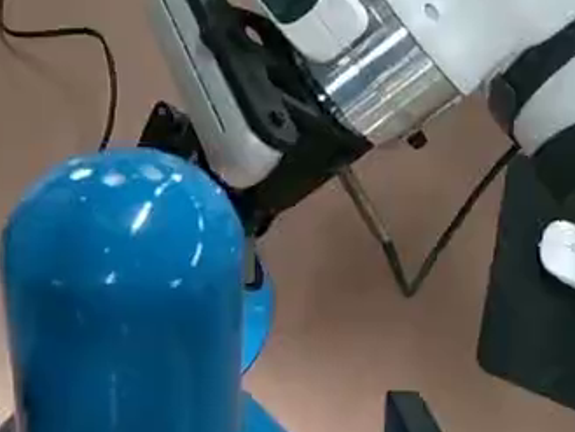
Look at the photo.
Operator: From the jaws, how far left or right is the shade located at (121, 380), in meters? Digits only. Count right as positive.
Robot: -0.011
